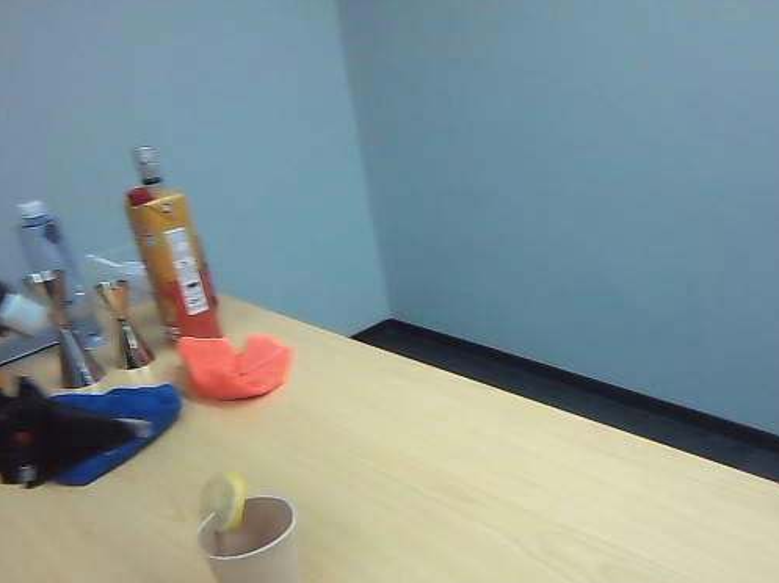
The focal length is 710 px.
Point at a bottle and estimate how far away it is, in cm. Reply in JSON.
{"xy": [43, 238], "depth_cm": 107.3}
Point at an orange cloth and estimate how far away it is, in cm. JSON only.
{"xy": [223, 375], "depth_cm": 92.5}
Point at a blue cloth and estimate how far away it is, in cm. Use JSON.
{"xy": [154, 403], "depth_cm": 88.1}
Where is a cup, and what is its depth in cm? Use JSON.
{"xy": [251, 558], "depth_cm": 52.5}
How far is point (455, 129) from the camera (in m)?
2.28
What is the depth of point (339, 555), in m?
0.65
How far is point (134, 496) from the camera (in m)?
0.77
